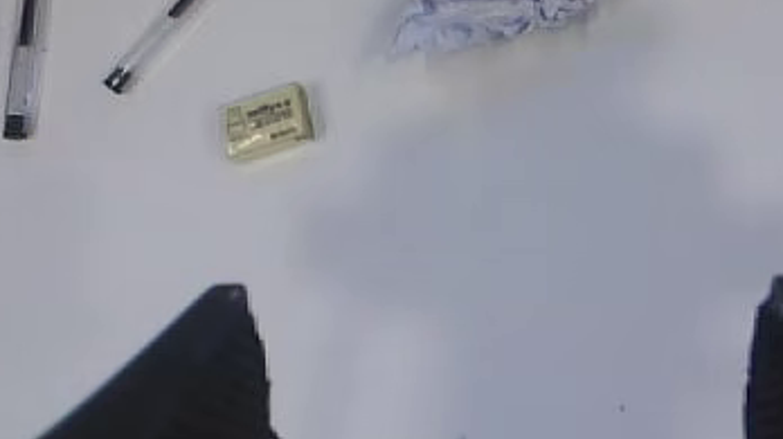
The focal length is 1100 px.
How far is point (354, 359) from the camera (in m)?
0.389
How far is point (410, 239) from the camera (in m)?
0.398
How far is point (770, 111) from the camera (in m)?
0.384
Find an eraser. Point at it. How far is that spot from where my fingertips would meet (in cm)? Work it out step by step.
Where the fingertips would meet: pixel (497, 313), depth ≈ 12.1 cm
Eraser: pixel (271, 122), depth ≈ 41.2 cm
Ahead = object depth − fingertip depth = 41.2 − 12.1 = 29.1 cm
Right of the fingertips ≈ -8.7 cm
Down from the fingertips ≈ -1.0 cm
Straight-line distance = √(ahead² + right² + down²) = √(29.1² + (-8.7)² + (-1.0)²) = 30.4 cm
